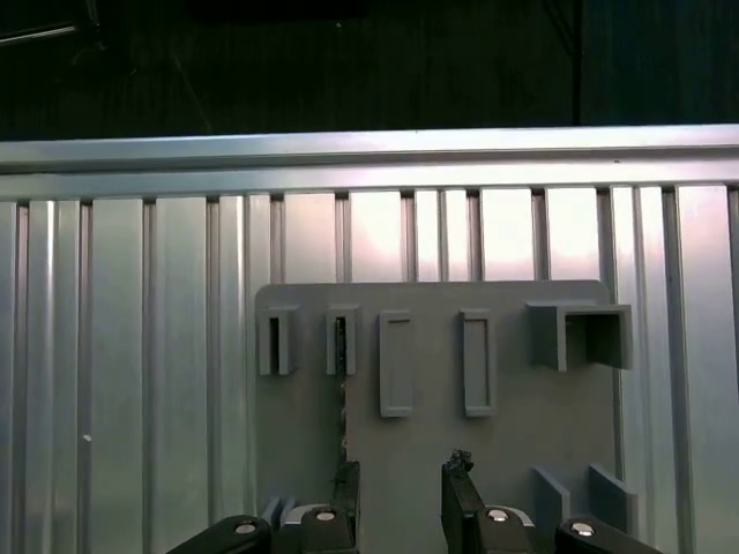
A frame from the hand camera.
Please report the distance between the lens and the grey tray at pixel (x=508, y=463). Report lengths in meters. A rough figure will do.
0.26 m.
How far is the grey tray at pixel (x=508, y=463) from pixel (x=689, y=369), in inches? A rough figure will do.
5 in.
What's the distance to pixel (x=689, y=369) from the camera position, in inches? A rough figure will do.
11 in.
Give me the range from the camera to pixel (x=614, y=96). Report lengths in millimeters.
1079 mm.
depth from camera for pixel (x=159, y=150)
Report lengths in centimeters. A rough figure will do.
28 cm.
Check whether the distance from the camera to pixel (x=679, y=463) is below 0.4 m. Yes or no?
Yes.
